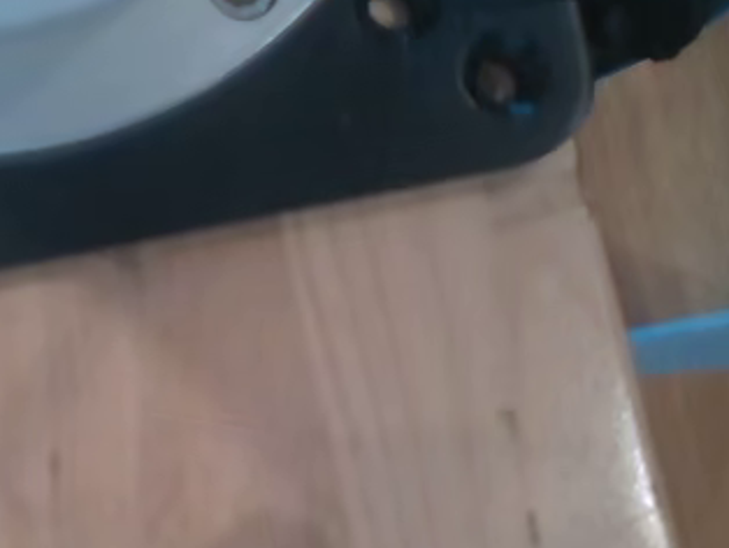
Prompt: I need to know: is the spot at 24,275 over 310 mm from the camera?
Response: no

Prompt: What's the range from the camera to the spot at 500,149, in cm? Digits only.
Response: 18.7

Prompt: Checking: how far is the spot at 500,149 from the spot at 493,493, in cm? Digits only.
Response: 4.5

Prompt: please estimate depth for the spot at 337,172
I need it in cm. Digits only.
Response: 18.3

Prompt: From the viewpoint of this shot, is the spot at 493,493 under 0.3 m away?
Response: yes

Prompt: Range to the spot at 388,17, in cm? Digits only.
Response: 18.2

